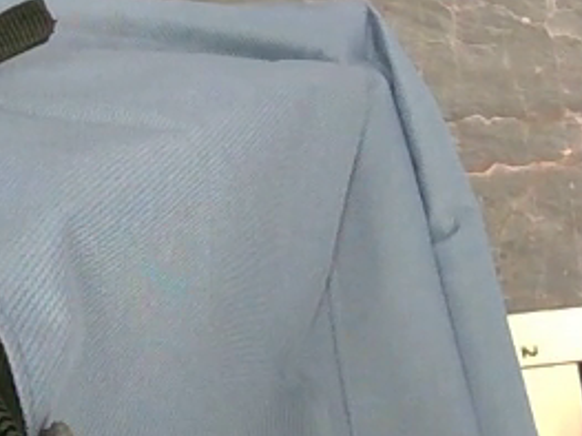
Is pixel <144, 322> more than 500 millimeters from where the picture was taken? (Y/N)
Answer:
N
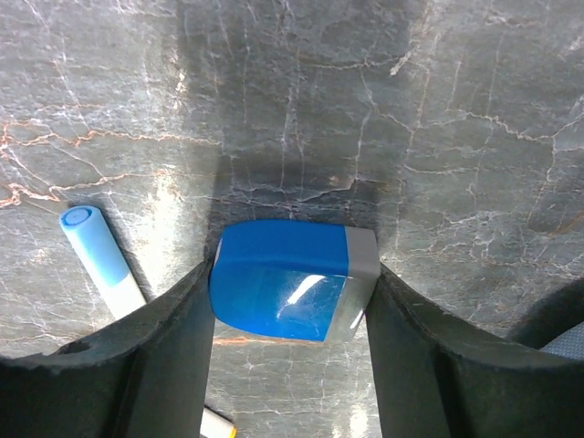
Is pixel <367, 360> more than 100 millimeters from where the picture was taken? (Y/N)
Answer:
Y
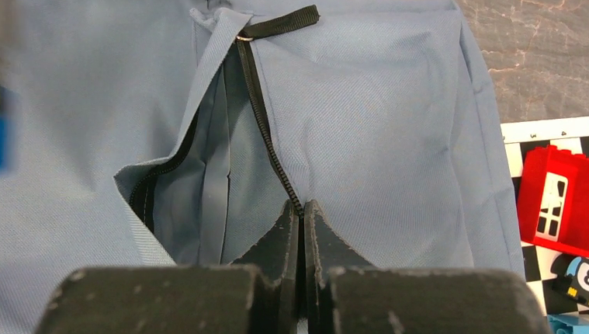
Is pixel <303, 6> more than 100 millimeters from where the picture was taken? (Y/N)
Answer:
Y
